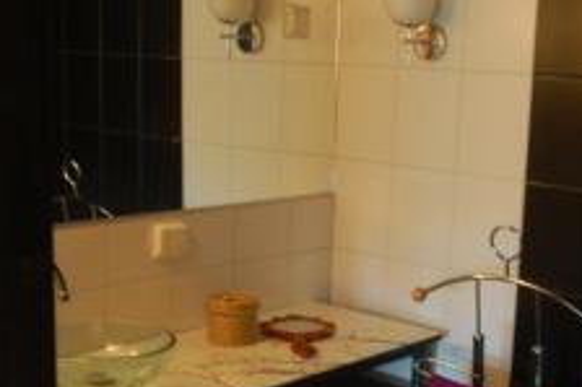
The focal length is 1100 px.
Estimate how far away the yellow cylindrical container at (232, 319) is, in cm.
248.6
